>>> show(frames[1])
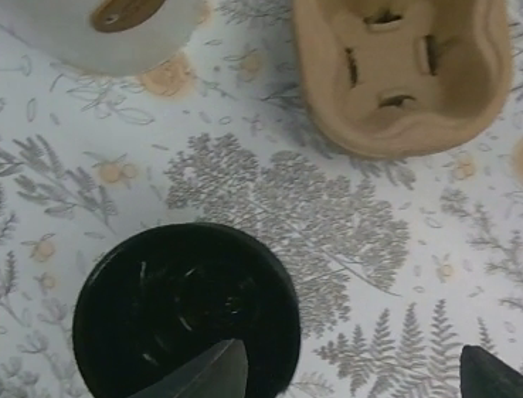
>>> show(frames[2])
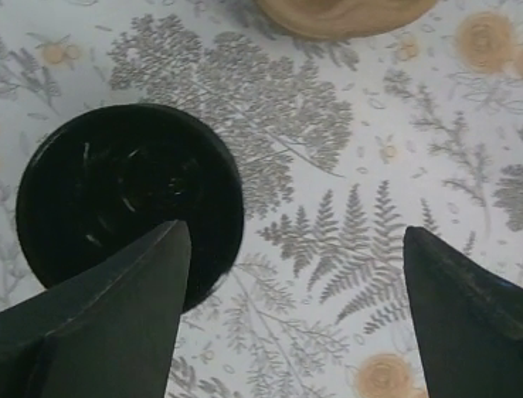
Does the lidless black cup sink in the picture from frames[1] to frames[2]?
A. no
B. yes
A
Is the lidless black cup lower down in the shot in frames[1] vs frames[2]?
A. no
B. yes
B
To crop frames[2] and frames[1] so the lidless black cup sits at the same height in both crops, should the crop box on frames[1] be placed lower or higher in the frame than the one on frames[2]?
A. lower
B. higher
A
